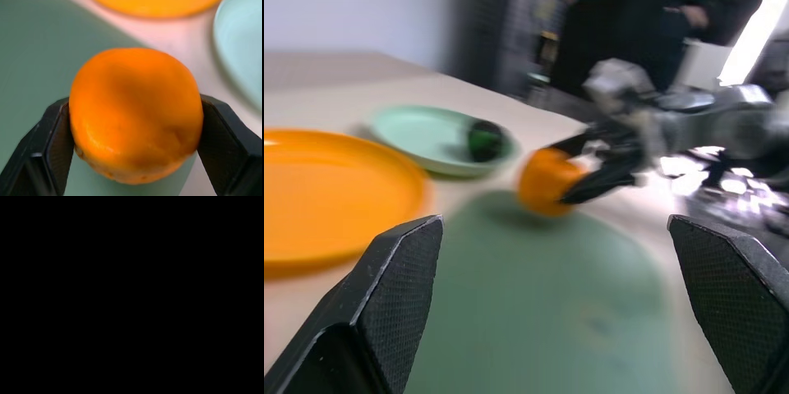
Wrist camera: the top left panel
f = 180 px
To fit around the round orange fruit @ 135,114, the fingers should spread 5.4 centimeters.
